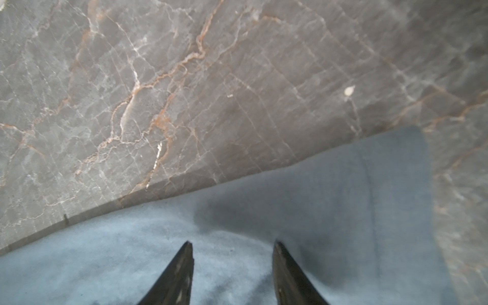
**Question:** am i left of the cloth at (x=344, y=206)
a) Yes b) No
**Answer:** a) Yes

